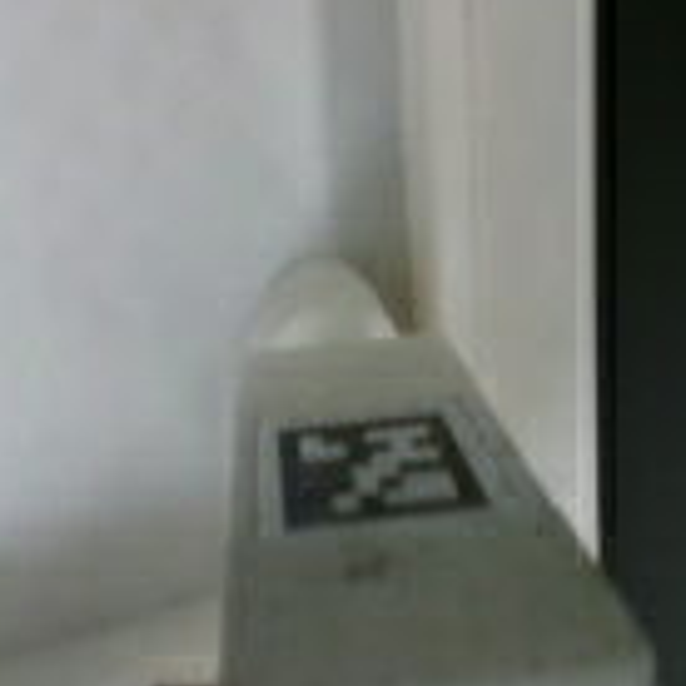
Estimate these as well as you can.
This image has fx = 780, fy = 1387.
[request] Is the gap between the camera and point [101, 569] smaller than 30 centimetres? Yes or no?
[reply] Yes.
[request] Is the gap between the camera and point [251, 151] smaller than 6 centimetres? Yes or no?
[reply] No.
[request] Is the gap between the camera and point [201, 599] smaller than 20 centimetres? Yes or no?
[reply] Yes.
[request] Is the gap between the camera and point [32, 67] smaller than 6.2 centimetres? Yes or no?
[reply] No.
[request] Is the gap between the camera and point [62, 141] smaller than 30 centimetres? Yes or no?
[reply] Yes.
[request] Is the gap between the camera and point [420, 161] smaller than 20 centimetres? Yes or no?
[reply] Yes.
